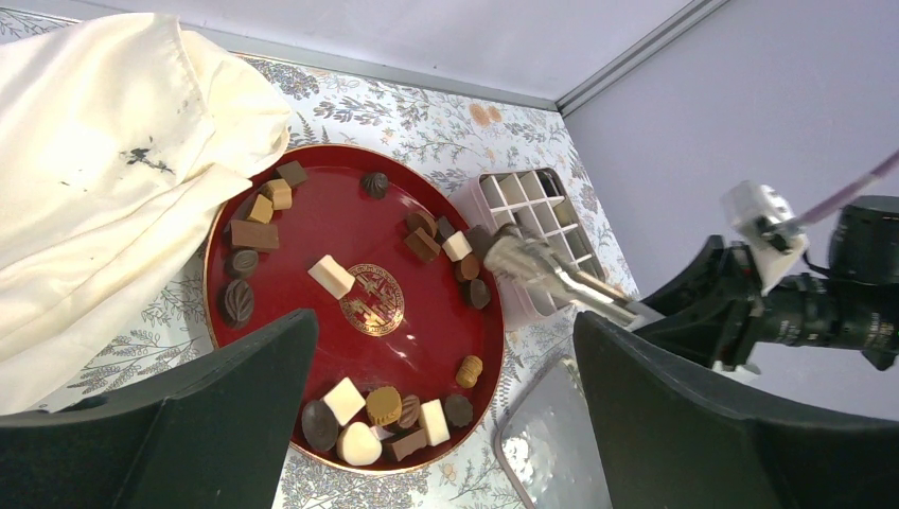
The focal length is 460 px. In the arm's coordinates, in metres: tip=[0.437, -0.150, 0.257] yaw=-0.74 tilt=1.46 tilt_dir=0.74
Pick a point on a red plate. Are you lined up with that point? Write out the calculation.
Red plate: at (401, 349)
Spot straight below the gripper: (225, 431)
Offset right in the picture ≈ 0.134 m
Offset up in the picture ≈ 0.090 m
Picture right, in the arm's axes = (cos(yaw), sin(yaw)) = (cos(-0.74), sin(-0.74)) = (0.738, -0.674)
Picture up, in the arm's axes = (-sin(yaw), cos(yaw)) = (0.674, 0.738)
Move = offset right × picture right + offset up × picture up = 0.134 × (0.738, -0.674) + 0.090 × (0.674, 0.738) = (0.160, -0.024) m
Goal = tip + move = (0.437, -0.150) + (0.160, -0.024) = (0.597, -0.174) m
Length of the move = √(0.160² + (-0.024)²) = 0.162 m
Lined up (within 0.02 m)? 0.162 ≥ 0.02, so no
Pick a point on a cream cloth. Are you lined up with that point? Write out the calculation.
Cream cloth: at (144, 119)
Spot straight below the gripper: (225, 431)
Offset right in the picture ≈ -0.114 m
Offset up in the picture ≈ 0.179 m
Picture right, in the arm's axes = (cos(yaw), sin(yaw)) = (cos(-0.74), sin(-0.74)) = (0.738, -0.674)
Picture up, in the arm's axes = (-sin(yaw), cos(yaw)) = (0.674, 0.738)
Move = offset right × picture right + offset up × picture up = -0.114 × (0.738, -0.674) + 0.179 × (0.674, 0.738) = (0.037, 0.209) m
Goal = tip + move = (0.437, -0.150) + (0.037, 0.209) = (0.474, 0.059) m
Length of the move = √(0.037² + 0.209²) = 0.212 m
Lined up (within 0.02 m)? 0.212 ≥ 0.02, so no
